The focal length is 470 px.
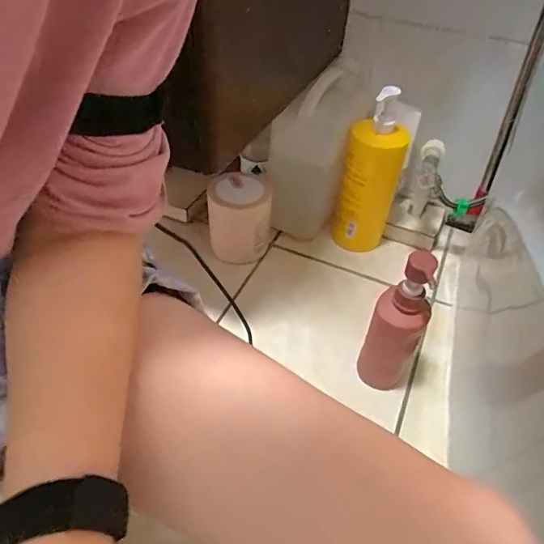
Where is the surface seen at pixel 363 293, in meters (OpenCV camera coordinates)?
(0.153, 0.036, 0.785)

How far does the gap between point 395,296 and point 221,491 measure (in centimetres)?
38.6

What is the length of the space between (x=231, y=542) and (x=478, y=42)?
82.5cm

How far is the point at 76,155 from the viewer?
23.2 cm

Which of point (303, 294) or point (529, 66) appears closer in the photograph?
point (529, 66)

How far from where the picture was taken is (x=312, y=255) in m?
0.892

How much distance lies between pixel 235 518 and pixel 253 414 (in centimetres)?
5.4

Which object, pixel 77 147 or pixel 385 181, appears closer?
pixel 77 147

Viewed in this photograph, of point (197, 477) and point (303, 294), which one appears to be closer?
point (197, 477)

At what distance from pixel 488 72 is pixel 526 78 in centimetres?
20.3

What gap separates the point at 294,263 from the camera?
89.6cm

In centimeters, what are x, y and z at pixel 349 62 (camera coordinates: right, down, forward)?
(13.0, -35.1, 78.9)

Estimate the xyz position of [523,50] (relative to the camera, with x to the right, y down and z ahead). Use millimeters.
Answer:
(375, -330, 702)

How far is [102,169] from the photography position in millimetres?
246

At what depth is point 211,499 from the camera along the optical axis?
0.252 m

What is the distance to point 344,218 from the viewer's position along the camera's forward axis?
2.788 feet

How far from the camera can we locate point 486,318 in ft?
2.411

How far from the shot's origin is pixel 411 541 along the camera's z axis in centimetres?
21.0

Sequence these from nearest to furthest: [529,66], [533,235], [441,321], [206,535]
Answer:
1. [206,535]
2. [533,235]
3. [529,66]
4. [441,321]

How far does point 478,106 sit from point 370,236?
0.323 meters

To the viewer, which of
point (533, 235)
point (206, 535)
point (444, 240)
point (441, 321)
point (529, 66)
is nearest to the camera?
point (206, 535)

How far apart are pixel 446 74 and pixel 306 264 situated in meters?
0.449

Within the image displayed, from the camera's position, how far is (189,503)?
258 millimetres
